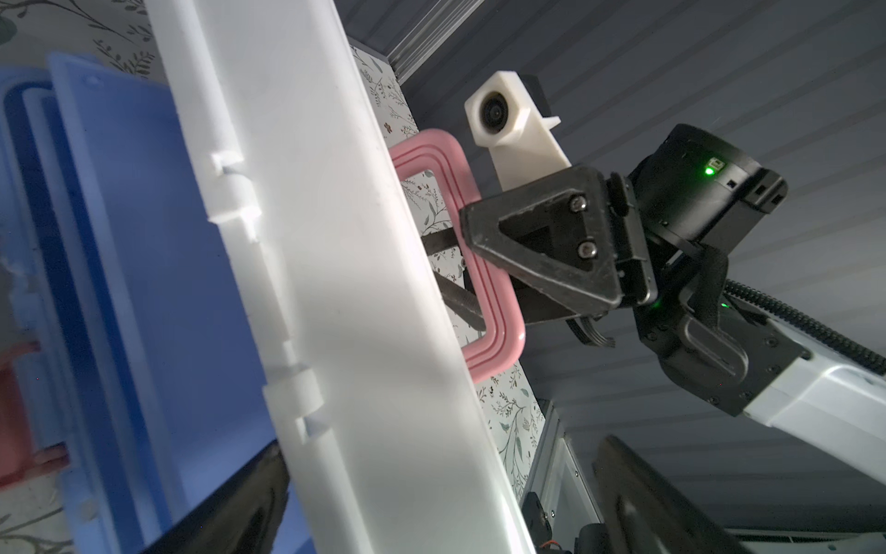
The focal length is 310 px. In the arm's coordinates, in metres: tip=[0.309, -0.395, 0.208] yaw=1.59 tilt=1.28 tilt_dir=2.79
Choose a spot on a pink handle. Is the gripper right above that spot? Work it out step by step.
Pink handle: pixel (432, 151)
Where the gripper would land: (441, 457)
Gap right in the picture ≈ -0.022 m
Gap up in the picture ≈ 0.109 m
Picture right, in the arm's axes = (cos(yaw), sin(yaw)) = (cos(1.59), sin(1.59)) = (-0.019, 1.000)
Picture up, in the arm's axes = (-sin(yaw), cos(yaw)) = (-1.000, -0.019)
Move = gap right · picture right + gap up · picture up = -0.022 · (-0.019, 1.000) + 0.109 · (-1.000, -0.019) = (-0.109, -0.024) m
Target = tip + move = (0.309, -0.395) + (-0.109, -0.024) = (0.200, -0.419) m
Length of the move = √((-0.109)² + (-0.024)²) = 0.112 m
Lined up (within 0.02 m)? 0.112 ≥ 0.02, so no
